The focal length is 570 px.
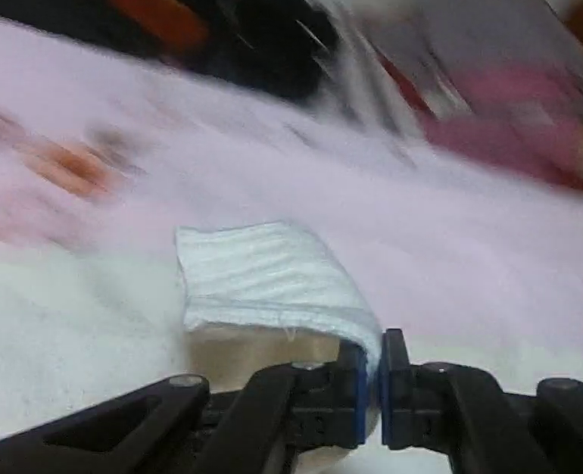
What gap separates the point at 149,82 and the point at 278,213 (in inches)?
6.34

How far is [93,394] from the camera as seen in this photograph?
0.229 meters

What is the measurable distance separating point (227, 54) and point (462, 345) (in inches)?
34.20

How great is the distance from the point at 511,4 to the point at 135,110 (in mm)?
1503

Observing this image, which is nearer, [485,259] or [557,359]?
[557,359]

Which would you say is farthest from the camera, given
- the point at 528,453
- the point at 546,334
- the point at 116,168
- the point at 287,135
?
the point at 287,135

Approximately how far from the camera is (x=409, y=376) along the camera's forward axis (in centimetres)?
11.4

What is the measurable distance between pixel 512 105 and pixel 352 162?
1024 millimetres

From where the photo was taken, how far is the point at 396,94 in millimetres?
1328

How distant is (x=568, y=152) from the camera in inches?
51.57

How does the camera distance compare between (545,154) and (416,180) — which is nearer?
(416,180)

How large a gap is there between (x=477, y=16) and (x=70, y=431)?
165.8cm

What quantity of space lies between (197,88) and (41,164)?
0.584ft

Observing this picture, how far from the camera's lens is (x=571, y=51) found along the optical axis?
53.54 inches

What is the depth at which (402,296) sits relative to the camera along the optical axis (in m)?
0.357

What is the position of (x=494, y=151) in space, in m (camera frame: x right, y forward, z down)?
(0.483, 1.277, -0.204)

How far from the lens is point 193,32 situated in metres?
1.033

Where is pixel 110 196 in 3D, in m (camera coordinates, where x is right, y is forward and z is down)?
(-0.106, 0.318, -0.022)

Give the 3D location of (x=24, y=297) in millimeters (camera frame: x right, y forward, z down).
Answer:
(-129, 248, 30)

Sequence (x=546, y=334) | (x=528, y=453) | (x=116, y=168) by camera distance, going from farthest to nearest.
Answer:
(x=546, y=334) → (x=116, y=168) → (x=528, y=453)

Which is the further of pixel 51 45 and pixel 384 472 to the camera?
pixel 51 45

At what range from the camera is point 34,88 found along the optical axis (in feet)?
1.181

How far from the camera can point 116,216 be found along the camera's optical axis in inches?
12.15
